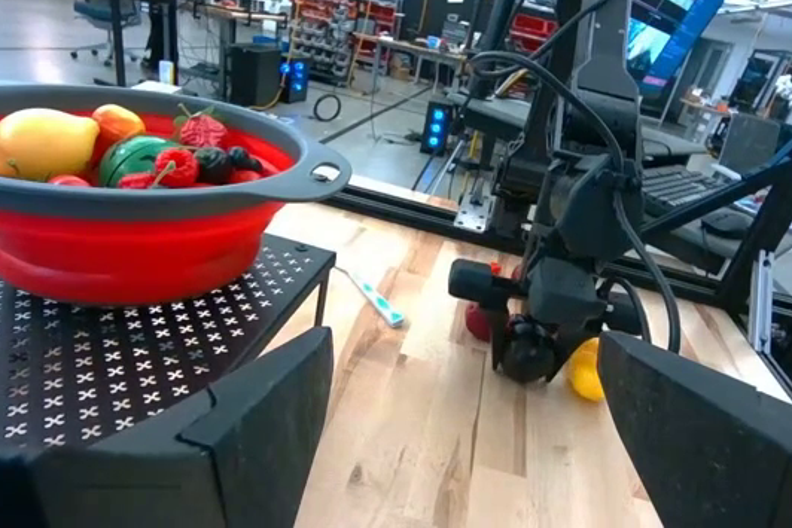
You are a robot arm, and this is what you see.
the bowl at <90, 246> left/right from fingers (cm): left: 14.8
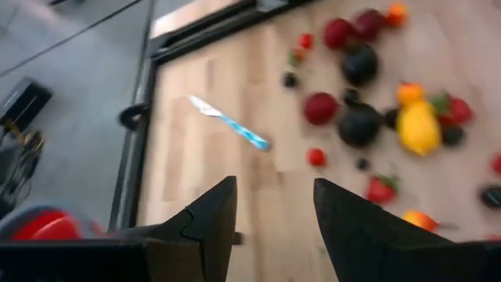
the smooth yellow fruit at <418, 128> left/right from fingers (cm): right: 18.1
